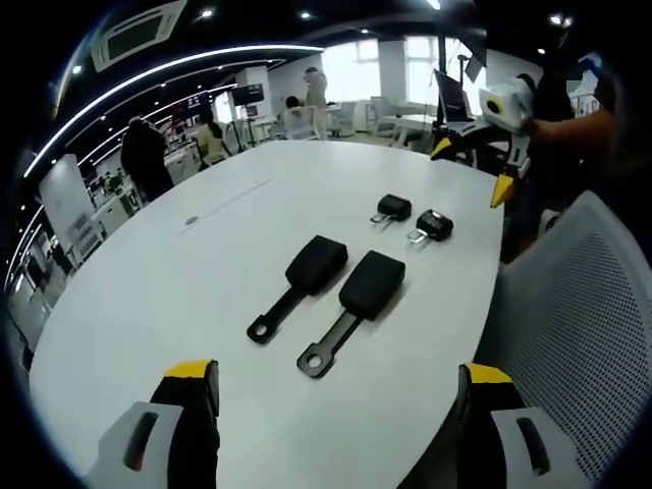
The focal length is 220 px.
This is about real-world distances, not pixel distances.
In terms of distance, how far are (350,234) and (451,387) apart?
0.249 metres

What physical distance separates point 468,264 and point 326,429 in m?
0.269

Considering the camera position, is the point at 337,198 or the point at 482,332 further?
the point at 337,198

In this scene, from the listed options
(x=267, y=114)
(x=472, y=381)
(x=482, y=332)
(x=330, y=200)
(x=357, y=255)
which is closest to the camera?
(x=472, y=381)

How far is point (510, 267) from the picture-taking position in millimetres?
243

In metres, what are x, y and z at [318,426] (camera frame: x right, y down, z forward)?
(-0.016, 0.147, 0.148)

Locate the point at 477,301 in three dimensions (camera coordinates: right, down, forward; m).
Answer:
(0.174, 0.052, 0.223)

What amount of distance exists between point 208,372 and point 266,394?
0.123m

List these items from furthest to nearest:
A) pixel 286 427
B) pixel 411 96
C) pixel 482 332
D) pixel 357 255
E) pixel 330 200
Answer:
pixel 411 96 → pixel 330 200 → pixel 357 255 → pixel 482 332 → pixel 286 427

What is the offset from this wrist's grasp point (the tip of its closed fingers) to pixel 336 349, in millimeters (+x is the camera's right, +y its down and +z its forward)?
(-3, 32, 87)

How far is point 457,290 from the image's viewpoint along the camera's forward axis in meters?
0.238

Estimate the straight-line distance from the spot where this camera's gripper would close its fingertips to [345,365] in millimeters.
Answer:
87

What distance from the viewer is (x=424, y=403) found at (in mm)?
153

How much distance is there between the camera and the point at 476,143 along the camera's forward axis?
0.804ft

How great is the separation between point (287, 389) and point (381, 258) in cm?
17.3

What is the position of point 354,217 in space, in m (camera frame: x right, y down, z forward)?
(0.030, -0.070, 0.362)

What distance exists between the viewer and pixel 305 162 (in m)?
0.603

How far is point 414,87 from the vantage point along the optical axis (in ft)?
9.257

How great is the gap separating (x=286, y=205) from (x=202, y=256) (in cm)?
19.0

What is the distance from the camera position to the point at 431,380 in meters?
0.168

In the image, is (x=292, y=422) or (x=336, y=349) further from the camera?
(x=336, y=349)

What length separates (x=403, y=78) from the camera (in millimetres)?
2798

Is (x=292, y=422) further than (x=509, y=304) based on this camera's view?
No

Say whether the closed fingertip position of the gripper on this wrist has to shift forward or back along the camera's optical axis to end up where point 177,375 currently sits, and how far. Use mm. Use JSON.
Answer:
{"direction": "back", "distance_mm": 48}

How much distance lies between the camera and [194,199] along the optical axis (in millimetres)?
519

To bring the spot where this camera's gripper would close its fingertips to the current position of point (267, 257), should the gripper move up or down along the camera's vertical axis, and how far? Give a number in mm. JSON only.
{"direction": "up", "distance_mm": 61}

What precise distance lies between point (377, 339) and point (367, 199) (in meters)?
0.282
